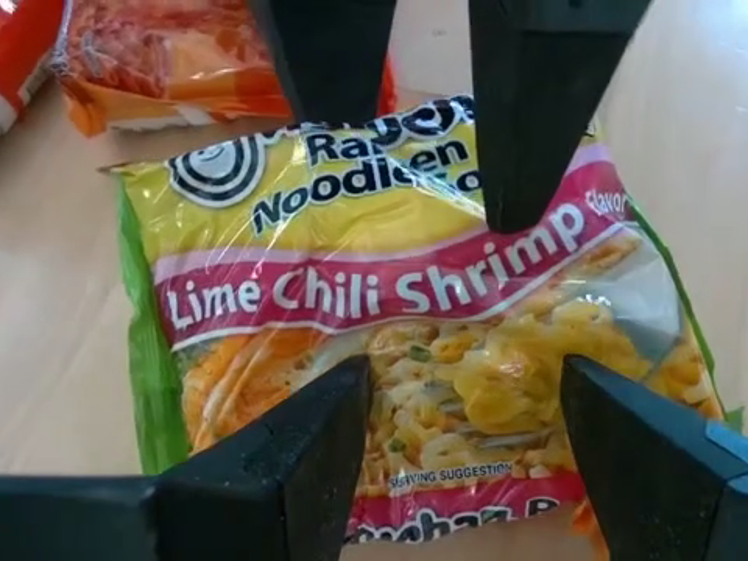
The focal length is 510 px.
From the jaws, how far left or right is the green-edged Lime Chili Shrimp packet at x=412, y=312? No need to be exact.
1 centimeter to the left.
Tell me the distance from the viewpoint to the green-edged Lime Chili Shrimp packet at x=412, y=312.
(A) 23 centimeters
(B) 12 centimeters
(B) 12 centimeters
